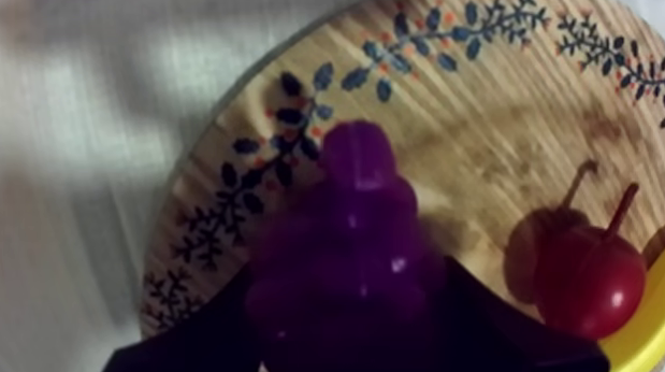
Prompt: How far away does the surface at (x=57, y=188) sit from the point where this was shot? [cm]
Response: around 13.3 centimetres

Prompt: Locate a small red fruit with one point. If something is missing from the image, reply 'n/a'.
Response: (x=589, y=281)

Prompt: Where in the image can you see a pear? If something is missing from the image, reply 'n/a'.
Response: n/a

